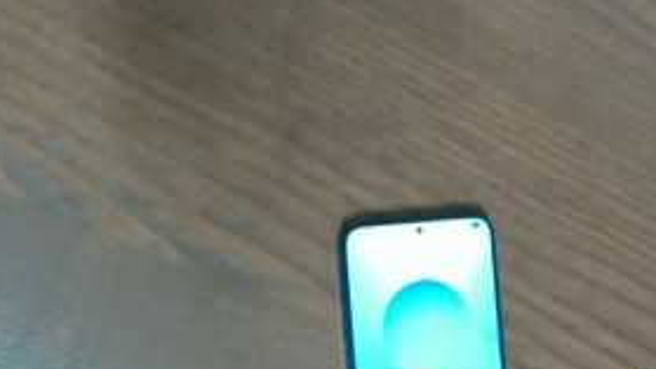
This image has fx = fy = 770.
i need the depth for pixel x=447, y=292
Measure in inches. 14.3 inches
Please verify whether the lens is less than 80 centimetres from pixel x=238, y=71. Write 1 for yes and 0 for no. 1
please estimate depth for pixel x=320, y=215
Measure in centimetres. 35.2 centimetres
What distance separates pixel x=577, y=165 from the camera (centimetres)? 39.9 centimetres
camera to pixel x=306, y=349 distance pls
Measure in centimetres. 34.6 centimetres
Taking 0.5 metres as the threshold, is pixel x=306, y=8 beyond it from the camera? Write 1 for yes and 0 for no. 0
